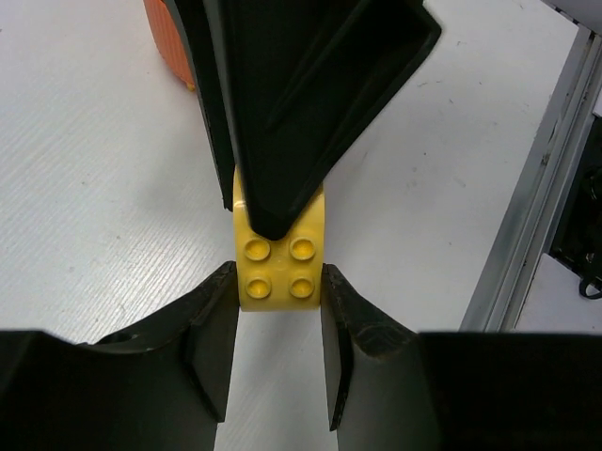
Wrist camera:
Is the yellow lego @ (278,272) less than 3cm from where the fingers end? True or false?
True
